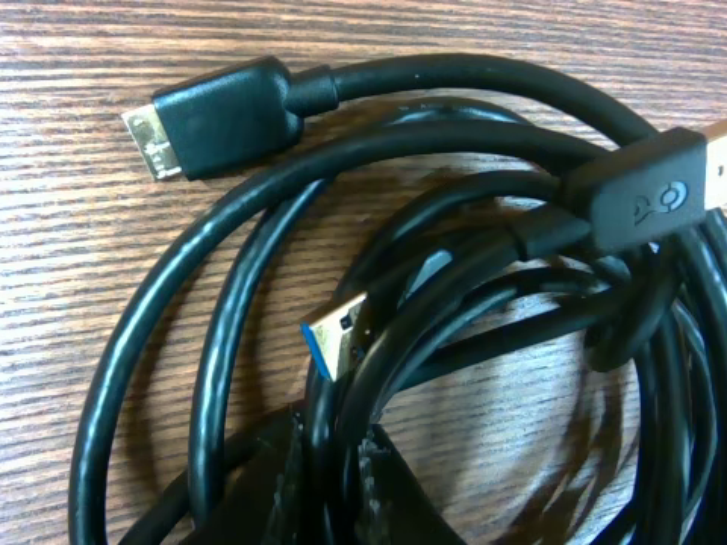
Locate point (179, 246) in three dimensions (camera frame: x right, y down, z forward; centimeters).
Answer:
(-3.0, -0.4, 7.9)

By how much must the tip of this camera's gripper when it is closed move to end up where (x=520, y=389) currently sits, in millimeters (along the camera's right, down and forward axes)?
(46, -5, 30)

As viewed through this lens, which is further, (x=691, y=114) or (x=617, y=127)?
(x=691, y=114)

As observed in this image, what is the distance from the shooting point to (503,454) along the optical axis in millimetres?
125

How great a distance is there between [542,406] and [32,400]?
4.49 inches

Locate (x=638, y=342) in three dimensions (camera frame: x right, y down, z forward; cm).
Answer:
(5.1, 1.3, 9.3)

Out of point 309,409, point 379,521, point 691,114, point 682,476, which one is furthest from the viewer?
point 691,114

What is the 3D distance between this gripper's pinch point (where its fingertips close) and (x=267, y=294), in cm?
3.2

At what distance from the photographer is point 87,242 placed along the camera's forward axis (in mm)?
82

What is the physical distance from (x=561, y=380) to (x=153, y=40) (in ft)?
0.394

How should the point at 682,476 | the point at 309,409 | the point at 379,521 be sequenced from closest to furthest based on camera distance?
the point at 379,521 < the point at 309,409 < the point at 682,476

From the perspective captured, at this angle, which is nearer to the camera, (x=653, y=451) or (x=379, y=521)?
(x=379, y=521)

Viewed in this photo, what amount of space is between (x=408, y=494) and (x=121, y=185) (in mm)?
68

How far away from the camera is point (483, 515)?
4.91 inches

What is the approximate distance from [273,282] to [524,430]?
0.250 feet

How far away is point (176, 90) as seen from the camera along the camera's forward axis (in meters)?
0.075

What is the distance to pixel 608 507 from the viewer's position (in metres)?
0.143

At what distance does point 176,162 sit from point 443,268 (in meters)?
0.048

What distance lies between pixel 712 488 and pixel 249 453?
0.108 m

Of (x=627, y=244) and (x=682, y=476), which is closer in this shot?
(x=627, y=244)

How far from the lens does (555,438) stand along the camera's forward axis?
13.1 cm

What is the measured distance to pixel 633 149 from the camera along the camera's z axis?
73mm

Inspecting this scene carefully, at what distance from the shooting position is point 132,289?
8.6cm

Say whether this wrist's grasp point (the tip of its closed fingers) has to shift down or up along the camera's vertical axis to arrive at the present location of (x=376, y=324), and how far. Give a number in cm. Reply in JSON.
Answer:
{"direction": "up", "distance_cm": 2.5}

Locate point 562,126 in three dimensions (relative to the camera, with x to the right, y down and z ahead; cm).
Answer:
(4.7, -3.5, 11.9)

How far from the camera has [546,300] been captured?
120mm

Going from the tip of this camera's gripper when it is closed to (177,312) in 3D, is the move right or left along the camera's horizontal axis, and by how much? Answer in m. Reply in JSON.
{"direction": "left", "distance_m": 0.028}
